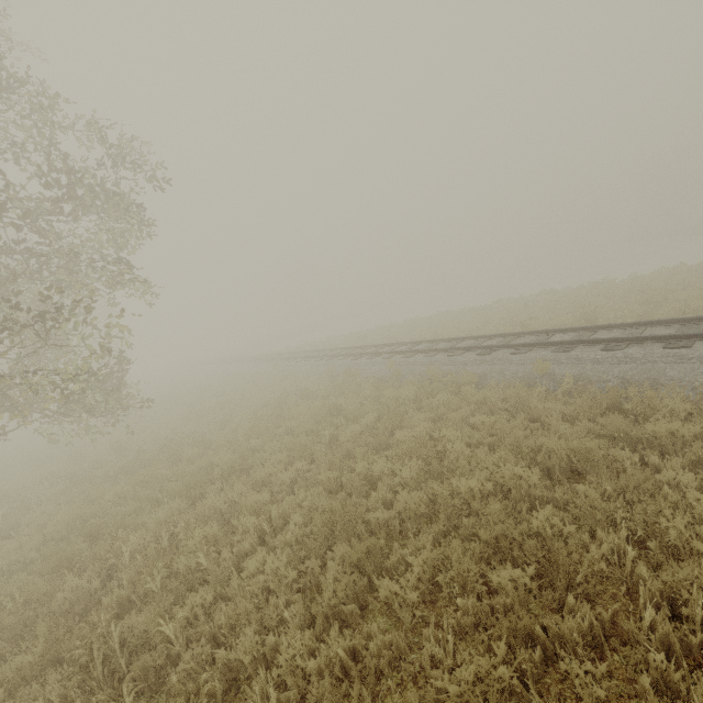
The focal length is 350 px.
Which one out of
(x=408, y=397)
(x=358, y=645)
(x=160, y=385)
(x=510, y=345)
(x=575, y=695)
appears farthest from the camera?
(x=160, y=385)

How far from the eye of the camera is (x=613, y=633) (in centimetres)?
340

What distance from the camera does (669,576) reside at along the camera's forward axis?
3.34 meters

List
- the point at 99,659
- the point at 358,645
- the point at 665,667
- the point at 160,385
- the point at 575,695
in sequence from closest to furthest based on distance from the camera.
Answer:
1. the point at 665,667
2. the point at 575,695
3. the point at 358,645
4. the point at 99,659
5. the point at 160,385

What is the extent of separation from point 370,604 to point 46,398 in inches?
300

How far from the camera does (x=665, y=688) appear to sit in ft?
9.34

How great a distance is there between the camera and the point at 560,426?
663 cm

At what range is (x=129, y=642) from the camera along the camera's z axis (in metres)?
4.95

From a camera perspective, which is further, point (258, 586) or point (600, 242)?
point (600, 242)

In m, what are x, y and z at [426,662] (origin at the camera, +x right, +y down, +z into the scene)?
(0.76, 3.16, 3.57)

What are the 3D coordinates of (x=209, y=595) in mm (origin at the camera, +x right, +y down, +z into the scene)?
(-1951, 3352, 4820)

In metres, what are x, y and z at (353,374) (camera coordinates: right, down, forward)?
(0.07, 0.97, 15.22)

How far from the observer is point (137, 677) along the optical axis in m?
4.01

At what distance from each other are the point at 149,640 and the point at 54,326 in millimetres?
6268

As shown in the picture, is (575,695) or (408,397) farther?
(408,397)

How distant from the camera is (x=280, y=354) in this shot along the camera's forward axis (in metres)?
29.2

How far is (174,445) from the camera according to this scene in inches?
460

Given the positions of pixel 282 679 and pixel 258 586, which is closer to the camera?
pixel 282 679

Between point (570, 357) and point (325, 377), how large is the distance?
9.73 m
